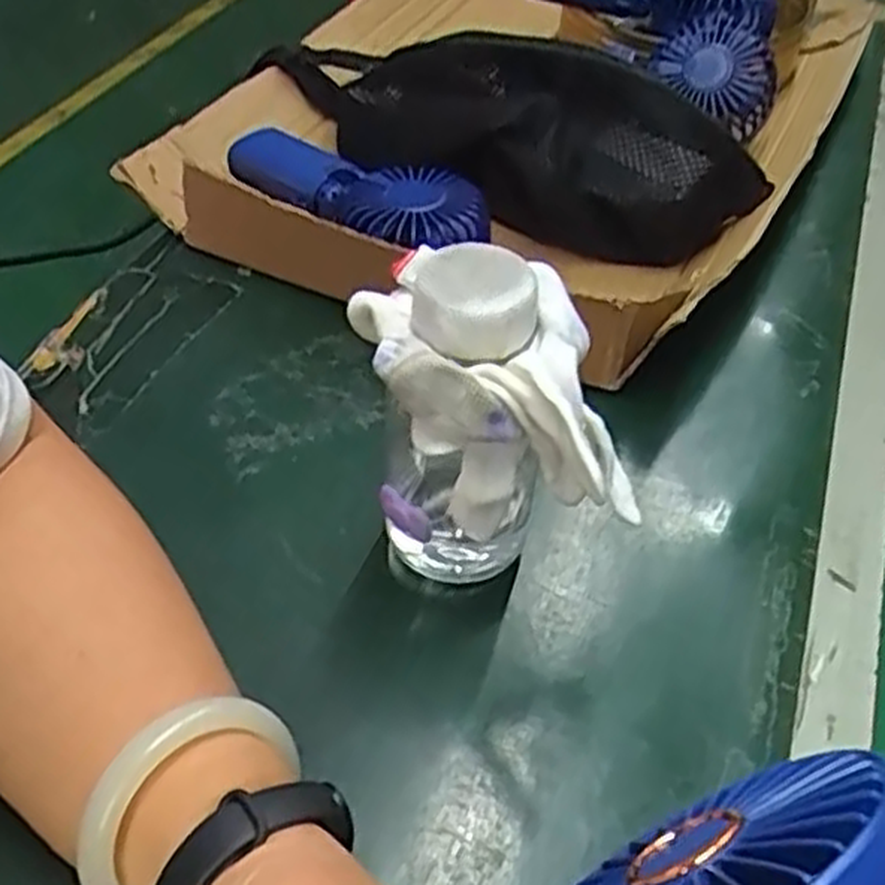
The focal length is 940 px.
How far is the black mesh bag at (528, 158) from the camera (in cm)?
57.9
